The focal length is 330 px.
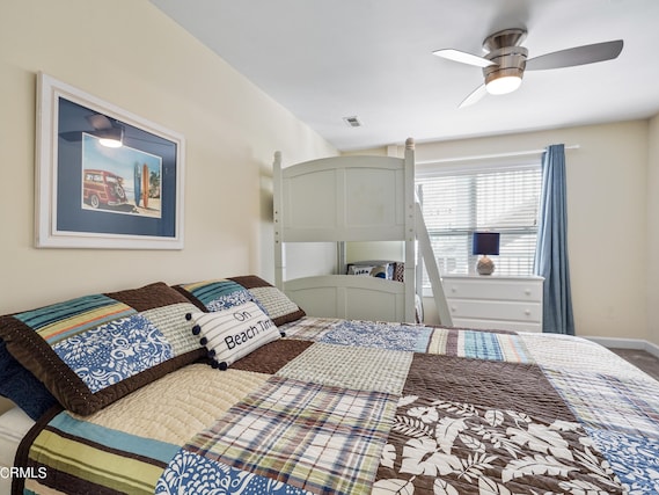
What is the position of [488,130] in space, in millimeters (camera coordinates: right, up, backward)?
(1768, 1310, -3838)

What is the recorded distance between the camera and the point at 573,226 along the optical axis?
382 cm

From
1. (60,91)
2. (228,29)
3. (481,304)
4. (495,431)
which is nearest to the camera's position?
(495,431)

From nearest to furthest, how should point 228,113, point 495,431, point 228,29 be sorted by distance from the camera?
1. point 495,431
2. point 228,29
3. point 228,113

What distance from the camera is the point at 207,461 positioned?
2.39 feet

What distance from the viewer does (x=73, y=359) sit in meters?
0.92

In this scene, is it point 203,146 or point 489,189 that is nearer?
point 203,146

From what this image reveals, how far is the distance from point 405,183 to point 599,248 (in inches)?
110

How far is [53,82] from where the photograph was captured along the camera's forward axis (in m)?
1.21

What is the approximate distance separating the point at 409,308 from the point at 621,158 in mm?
3113

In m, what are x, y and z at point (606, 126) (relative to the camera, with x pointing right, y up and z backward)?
(2.94, 1.28, -3.72)

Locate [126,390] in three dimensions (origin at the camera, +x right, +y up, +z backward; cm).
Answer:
(-61, -43, -98)

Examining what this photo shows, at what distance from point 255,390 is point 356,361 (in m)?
0.45

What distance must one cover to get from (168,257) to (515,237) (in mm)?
3837

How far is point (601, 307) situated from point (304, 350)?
3849 mm

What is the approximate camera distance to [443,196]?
171 inches

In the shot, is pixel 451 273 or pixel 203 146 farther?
pixel 451 273

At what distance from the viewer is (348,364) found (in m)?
1.32

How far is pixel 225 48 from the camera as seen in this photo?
2.10m

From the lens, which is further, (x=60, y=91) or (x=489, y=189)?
(x=489, y=189)

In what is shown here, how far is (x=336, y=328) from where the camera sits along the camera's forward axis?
74.7 inches

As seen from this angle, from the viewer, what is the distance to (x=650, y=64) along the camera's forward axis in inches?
95.4

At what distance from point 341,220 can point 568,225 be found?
2.83 metres
